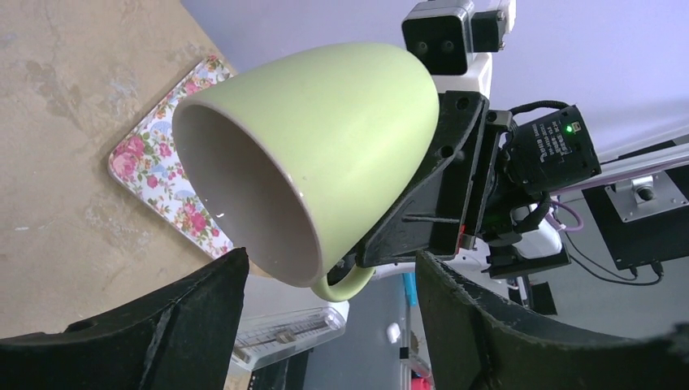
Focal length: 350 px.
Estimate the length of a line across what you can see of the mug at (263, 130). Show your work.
Actual size ≈ 8.8 cm
Endpoints: (187, 97), (401, 191)
Size in pixels = √((401 − 187)² + (191 − 97)²) = 234 px
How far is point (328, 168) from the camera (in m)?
0.107
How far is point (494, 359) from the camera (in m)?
0.069
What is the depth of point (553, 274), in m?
2.579
